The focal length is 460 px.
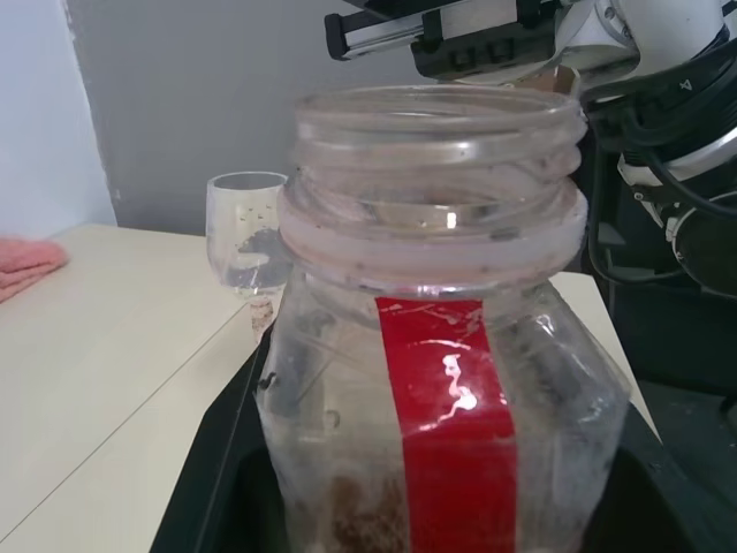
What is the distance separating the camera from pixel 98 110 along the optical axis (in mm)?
720

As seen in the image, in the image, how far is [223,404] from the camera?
68mm

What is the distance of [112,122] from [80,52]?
0.353ft

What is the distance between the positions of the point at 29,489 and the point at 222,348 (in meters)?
0.175

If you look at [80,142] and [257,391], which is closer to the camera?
[257,391]

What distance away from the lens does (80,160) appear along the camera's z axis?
2.386 ft

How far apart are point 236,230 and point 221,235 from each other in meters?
0.013

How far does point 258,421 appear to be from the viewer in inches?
2.52

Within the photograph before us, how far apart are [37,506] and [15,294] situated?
13.72 inches

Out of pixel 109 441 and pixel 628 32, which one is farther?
pixel 109 441

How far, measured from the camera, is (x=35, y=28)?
0.634m

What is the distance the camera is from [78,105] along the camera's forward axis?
712 millimetres

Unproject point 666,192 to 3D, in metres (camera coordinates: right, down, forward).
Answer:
(0.161, -0.048, 0.242)

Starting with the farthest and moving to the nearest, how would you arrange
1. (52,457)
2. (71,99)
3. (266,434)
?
(71,99) → (52,457) → (266,434)

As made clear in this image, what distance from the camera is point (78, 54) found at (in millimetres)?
690

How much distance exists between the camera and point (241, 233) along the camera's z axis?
0.970ft

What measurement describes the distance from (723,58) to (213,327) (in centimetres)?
43.6

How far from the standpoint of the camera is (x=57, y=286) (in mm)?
551

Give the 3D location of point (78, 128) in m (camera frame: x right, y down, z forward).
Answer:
(-0.464, -0.247, 0.719)

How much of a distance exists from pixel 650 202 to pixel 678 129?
0.175 feet

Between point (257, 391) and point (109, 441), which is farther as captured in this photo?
point (109, 441)

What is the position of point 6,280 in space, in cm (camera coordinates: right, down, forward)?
(-41.7, -0.2, 51.6)

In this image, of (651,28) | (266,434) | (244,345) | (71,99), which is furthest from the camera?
(71,99)
